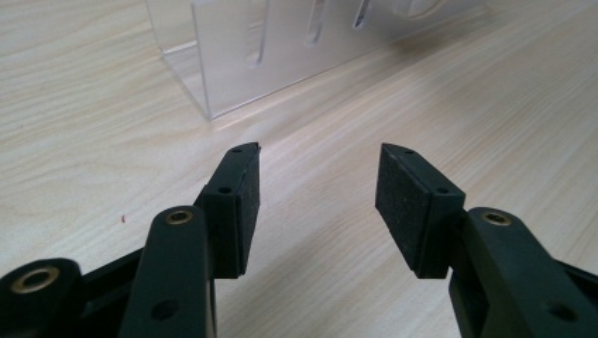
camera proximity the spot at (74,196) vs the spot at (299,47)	The spot at (74,196).
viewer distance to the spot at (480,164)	7.7 inches.
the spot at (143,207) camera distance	5.8 inches.
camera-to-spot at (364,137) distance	7.6 inches.
